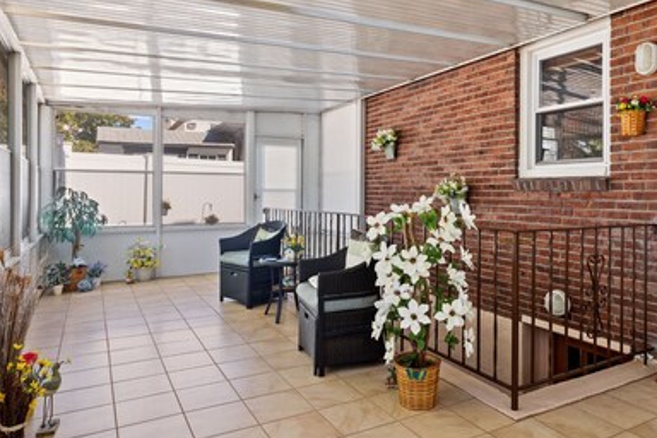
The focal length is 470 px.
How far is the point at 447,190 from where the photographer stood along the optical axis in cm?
463

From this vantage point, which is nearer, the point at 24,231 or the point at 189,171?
the point at 24,231

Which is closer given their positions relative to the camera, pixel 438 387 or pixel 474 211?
pixel 438 387

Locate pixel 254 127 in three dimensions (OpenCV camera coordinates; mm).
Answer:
(-1118, -1433, 7295)

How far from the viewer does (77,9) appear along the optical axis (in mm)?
3303

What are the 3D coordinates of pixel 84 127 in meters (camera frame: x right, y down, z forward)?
(-3.32, -1.28, 6.68)

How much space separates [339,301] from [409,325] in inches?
30.3

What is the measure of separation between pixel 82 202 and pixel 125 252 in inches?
34.7

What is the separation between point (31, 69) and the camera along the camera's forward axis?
482 centimetres

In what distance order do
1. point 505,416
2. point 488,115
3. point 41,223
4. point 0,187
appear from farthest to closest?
point 41,223
point 488,115
point 0,187
point 505,416

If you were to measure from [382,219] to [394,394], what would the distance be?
1.11 m

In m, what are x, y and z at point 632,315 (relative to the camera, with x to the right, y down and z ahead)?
(2.11, 0.66, 3.16)

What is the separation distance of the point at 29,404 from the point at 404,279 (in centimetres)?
196

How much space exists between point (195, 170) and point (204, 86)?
1884mm

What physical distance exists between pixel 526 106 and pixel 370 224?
229 cm

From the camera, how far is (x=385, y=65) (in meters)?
4.76

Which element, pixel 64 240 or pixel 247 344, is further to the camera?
pixel 64 240

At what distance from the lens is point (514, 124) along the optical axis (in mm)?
4126

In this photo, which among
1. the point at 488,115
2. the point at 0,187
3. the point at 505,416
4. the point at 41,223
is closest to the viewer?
the point at 505,416

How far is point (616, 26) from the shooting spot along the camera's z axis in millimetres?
3193

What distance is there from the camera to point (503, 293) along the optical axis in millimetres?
4268

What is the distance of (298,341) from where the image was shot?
392 centimetres

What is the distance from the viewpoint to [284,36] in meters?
3.83
